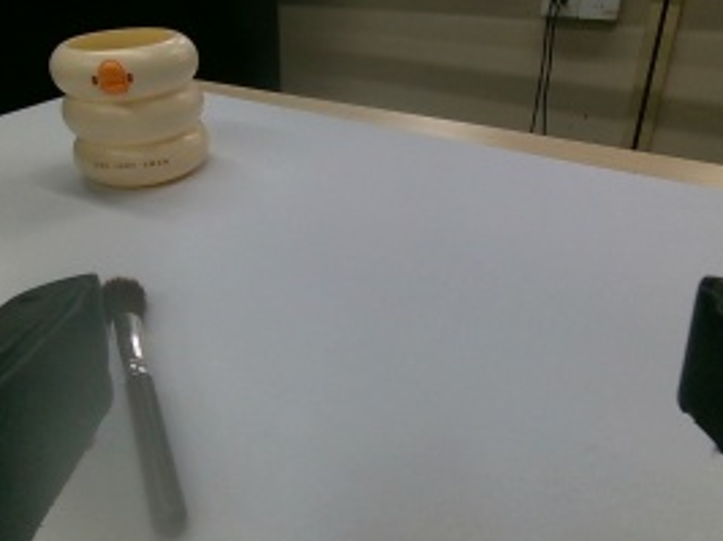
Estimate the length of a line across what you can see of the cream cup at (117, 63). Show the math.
Actual size: about 9.8 cm
Opposite edges: (50, 63), (197, 63)
Apparent size = 197 - 50 = 147 px
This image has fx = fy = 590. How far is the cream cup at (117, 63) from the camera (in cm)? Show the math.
Distance = focal length * actual size / apparent size = 590 * 9.8 / 147 = 39.3 cm
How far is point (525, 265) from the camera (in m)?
0.323
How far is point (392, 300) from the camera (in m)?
0.300
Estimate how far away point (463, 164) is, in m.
0.449
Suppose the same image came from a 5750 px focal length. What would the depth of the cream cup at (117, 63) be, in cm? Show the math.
Distance = focal length * actual size / apparent size = 5750 * 9.8 / 147 = 383.3 cm
